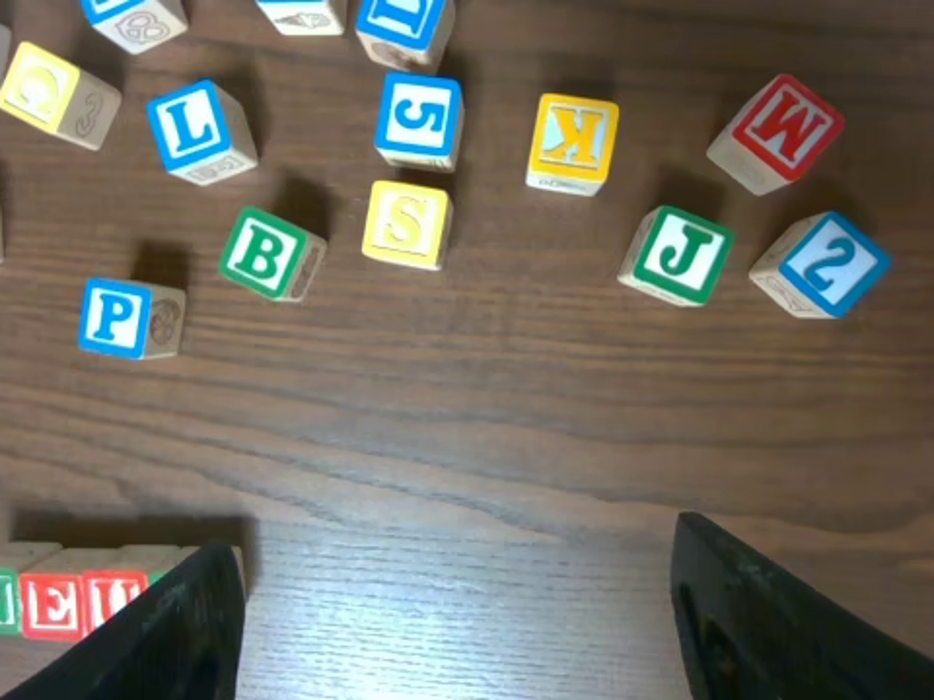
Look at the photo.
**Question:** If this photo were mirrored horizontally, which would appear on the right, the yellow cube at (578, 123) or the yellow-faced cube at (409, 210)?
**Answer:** The yellow-faced cube

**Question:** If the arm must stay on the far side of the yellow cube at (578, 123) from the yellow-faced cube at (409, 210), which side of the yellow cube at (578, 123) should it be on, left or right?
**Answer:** Right

